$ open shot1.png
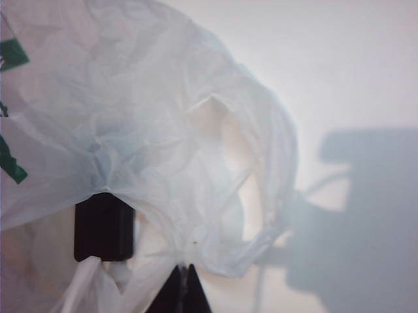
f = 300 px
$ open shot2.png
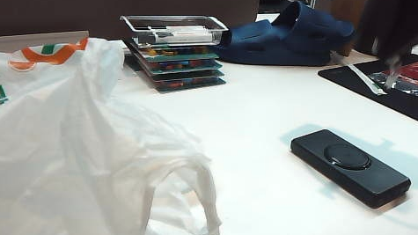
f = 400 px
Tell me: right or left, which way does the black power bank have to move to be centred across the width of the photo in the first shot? right
